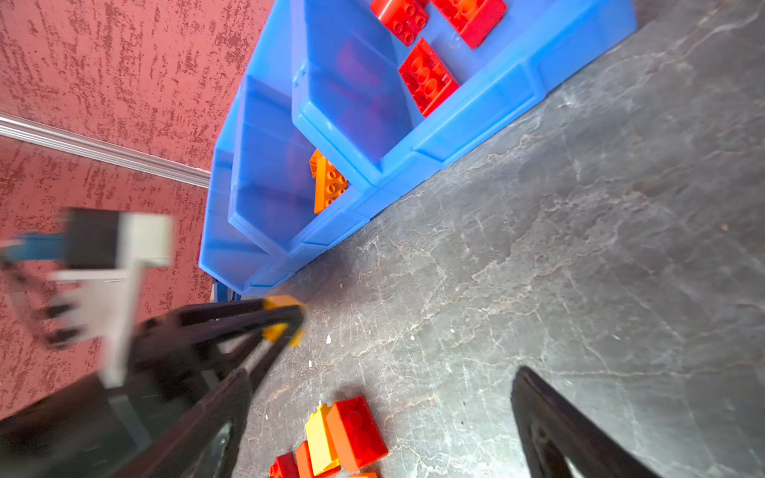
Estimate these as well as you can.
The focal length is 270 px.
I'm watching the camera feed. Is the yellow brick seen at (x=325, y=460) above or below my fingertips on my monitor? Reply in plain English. The yellow brick seen at (x=325, y=460) appears below the fingertips in the photo.
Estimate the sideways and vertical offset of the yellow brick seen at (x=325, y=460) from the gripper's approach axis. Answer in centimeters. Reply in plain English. The alignment correction needed for the yellow brick seen at (x=325, y=460) in the gripper's frame is 4 cm to the left and 17 cm down.
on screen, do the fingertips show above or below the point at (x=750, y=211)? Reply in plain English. The fingertips appear below the point at (x=750, y=211) in the image.
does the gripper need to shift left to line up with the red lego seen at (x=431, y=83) no
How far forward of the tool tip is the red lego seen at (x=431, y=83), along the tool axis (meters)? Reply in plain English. For the fingertips to be even with the red lego seen at (x=431, y=83), the arm must advance 0.18 m.
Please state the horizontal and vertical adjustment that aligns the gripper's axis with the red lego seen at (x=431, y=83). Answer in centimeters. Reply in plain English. To line the gripper up with the red lego seen at (x=431, y=83) in its own frame, it should move 5 cm to the right and 9 cm up.
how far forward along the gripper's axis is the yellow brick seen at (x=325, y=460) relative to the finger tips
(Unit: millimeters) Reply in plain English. The along-axis distance from the fingertips to the yellow brick seen at (x=325, y=460) works out to 59 mm.
